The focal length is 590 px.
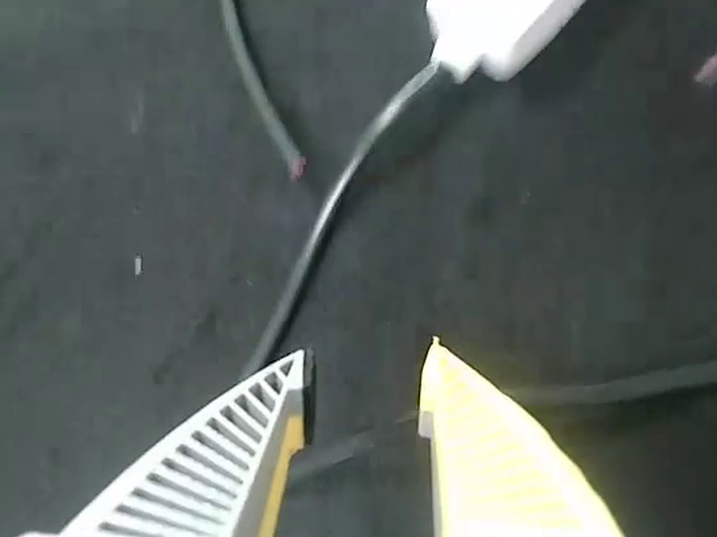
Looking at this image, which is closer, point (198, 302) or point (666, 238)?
point (666, 238)

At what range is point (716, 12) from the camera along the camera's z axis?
15.1 centimetres

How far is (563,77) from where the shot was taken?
0.515ft

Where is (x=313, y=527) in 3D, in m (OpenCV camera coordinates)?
(-0.011, 0.065, 0.149)

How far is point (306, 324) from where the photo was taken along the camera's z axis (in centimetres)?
16.0

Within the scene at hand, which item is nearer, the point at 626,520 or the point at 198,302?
the point at 626,520

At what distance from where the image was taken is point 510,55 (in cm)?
15.1

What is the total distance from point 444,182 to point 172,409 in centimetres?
9.8

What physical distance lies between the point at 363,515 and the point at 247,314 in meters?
0.06

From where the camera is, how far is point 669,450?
0.13 m

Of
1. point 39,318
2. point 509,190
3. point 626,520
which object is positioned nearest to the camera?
point 626,520

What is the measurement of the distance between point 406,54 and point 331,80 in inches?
0.88

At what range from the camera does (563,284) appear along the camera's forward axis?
0.479ft

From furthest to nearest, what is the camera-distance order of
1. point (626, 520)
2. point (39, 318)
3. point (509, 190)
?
point (39, 318) → point (509, 190) → point (626, 520)

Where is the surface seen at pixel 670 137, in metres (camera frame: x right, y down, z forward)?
(0.075, -0.032, 0.147)

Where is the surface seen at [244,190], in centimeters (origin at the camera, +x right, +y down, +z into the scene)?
(-3.3, -2.3, 17.3)

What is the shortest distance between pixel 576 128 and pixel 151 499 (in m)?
0.13

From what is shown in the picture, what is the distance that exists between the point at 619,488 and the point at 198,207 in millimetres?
131

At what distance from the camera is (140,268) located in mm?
177

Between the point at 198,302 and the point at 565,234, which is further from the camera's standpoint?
the point at 198,302

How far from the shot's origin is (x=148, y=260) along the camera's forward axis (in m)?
0.18

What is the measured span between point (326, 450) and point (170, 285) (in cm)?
6.6

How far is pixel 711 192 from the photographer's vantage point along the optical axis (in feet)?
0.47
